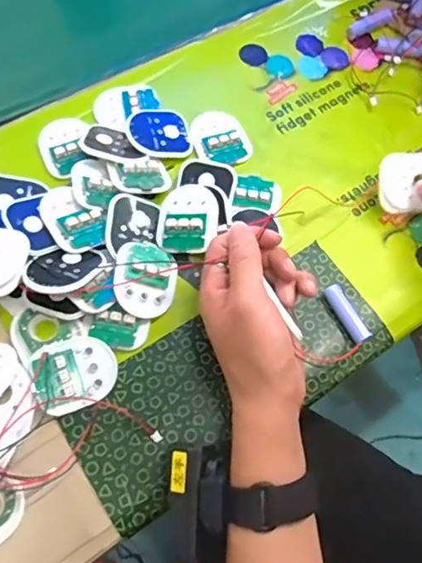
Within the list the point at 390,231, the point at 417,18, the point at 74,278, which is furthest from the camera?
the point at 417,18

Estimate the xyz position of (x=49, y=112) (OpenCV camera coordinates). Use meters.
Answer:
(-0.145, -0.151, 0.463)

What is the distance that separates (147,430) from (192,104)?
11.55 inches

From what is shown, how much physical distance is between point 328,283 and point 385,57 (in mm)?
267

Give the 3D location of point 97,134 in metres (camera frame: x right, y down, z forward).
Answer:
(-0.097, -0.126, 0.442)

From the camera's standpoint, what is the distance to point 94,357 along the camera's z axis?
379 millimetres

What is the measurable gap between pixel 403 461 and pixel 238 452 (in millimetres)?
847

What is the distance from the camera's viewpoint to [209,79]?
491mm

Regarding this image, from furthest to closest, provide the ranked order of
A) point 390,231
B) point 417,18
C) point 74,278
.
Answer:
point 417,18 > point 390,231 > point 74,278

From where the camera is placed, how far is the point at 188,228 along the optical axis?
1.333 ft

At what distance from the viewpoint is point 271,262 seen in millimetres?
370

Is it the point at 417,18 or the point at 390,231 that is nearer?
the point at 390,231

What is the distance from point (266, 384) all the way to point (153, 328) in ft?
0.367

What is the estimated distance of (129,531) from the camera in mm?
352

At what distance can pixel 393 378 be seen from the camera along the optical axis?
116.6cm

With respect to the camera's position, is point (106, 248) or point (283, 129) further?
point (283, 129)

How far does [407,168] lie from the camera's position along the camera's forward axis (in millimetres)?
421

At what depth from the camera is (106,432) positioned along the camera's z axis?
1.217ft

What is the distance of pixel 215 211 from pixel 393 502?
31.7 centimetres

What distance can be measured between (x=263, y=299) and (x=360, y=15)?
1.274ft

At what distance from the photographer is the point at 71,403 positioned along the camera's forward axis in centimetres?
36.8

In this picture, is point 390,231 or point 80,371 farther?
point 390,231

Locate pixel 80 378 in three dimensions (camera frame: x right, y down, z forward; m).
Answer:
(-0.093, 0.069, 0.372)
